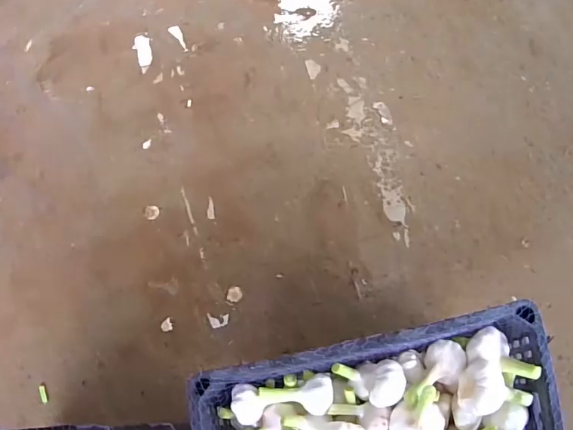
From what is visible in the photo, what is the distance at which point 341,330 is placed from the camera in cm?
99.7

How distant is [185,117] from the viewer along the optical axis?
1.273m

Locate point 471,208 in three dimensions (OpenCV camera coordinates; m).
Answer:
(0.453, -0.021, 1.066)

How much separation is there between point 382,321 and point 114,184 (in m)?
0.801

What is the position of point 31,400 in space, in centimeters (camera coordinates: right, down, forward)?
(-66.1, 49.1, 101.7)

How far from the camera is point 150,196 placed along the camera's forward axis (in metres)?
1.204

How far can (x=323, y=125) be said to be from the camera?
1.219 meters

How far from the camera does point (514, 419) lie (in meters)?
0.511

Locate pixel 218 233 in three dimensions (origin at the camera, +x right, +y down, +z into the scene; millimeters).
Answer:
(-167, 44, 1124)

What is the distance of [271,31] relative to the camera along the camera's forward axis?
1.403m

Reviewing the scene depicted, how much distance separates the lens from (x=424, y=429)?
494 millimetres

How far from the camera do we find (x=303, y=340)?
995 mm

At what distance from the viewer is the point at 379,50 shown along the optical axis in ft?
4.269
